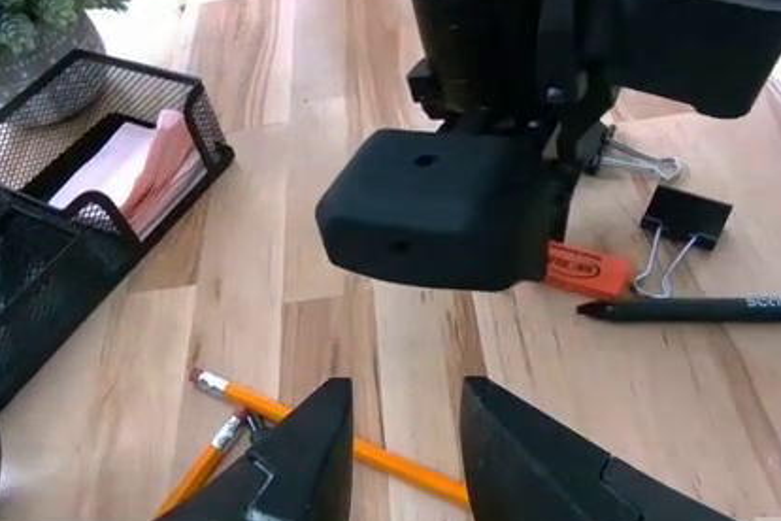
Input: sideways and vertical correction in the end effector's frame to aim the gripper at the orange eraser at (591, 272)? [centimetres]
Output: right 8.7 / down 2.1
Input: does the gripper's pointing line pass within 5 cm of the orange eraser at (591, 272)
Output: nope
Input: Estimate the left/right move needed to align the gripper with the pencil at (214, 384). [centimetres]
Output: left 7.4
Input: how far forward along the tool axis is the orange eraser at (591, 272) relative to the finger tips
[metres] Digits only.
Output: 0.152
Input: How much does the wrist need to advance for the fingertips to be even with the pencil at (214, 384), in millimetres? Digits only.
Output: 138
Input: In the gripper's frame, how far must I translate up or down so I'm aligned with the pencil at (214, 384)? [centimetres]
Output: down 6.7
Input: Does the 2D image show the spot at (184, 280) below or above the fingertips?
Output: above
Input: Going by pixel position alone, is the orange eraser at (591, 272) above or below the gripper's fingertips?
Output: above
